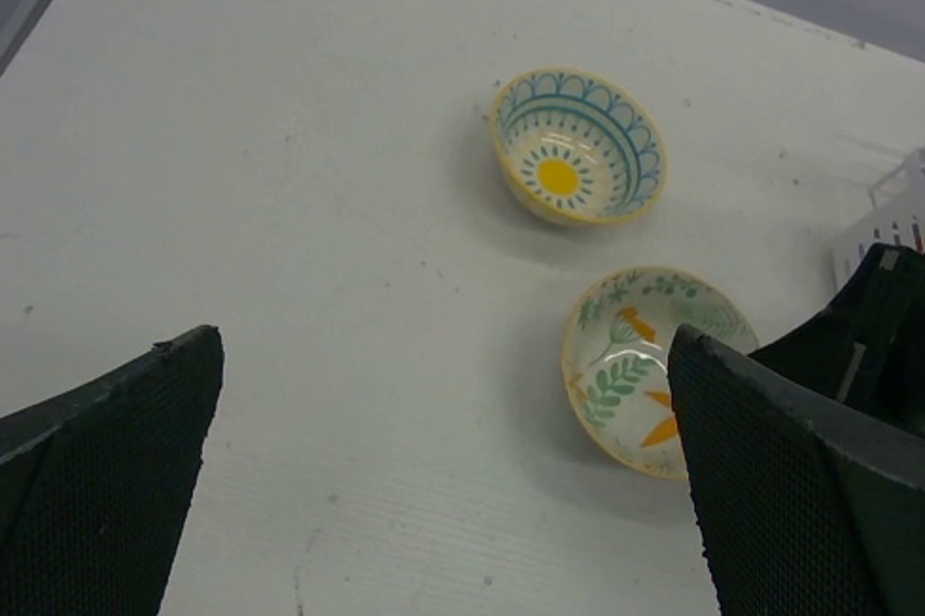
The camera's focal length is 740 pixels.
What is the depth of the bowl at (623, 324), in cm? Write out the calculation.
Actual size ≈ 11.6 cm
Edges: (600, 444), (694, 276)
Size in pixels = √((694 - 600)² + (444 - 276)²) = 193 px
Distance from the camera = focal length · actual size / size in pixels = 740 · 11.6 / 193 = 44.5 cm
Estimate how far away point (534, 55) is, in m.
0.587
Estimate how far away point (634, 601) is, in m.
0.403
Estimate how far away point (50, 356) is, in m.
0.385
